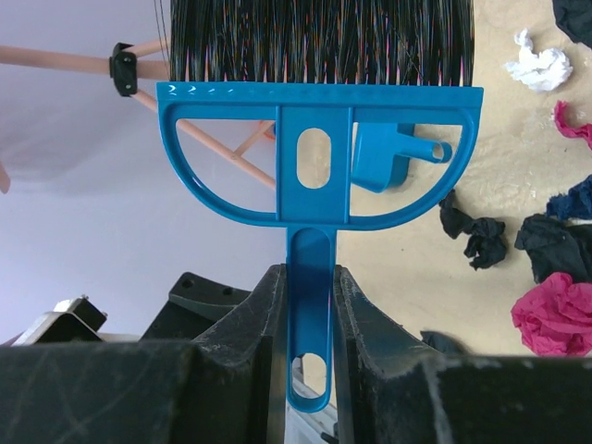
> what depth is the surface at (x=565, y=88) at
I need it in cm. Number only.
26.6
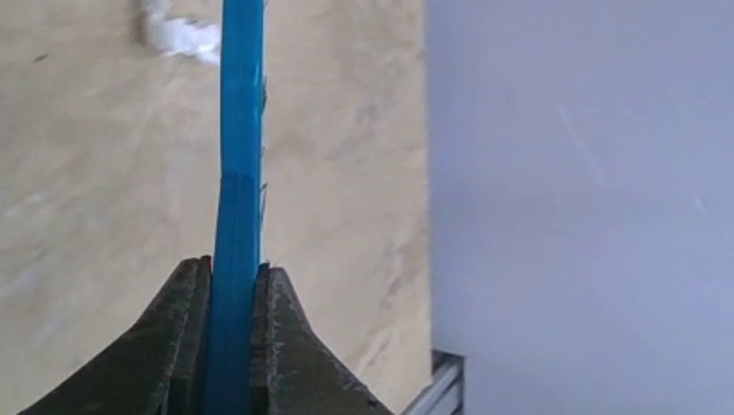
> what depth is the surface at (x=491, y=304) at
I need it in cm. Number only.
61.3
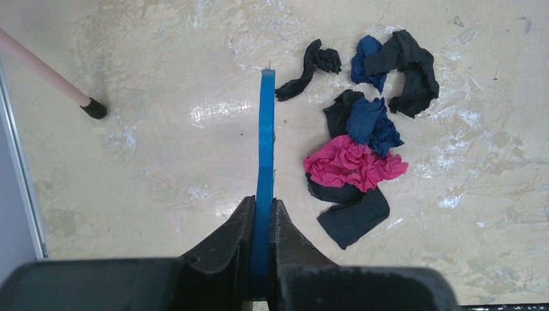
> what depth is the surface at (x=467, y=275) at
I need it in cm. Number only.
34.8
